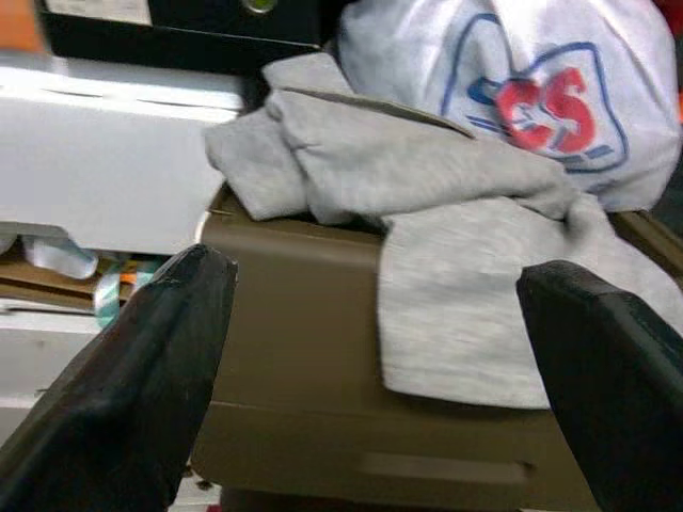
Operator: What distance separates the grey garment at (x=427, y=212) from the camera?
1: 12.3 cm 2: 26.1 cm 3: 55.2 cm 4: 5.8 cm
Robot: 2
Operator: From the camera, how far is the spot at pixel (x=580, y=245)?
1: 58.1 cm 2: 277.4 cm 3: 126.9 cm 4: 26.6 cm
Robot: 4
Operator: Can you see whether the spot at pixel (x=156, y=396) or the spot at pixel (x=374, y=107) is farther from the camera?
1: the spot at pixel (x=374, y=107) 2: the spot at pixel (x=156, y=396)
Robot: 1
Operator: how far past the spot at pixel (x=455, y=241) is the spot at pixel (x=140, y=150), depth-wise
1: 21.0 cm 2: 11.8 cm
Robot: 2
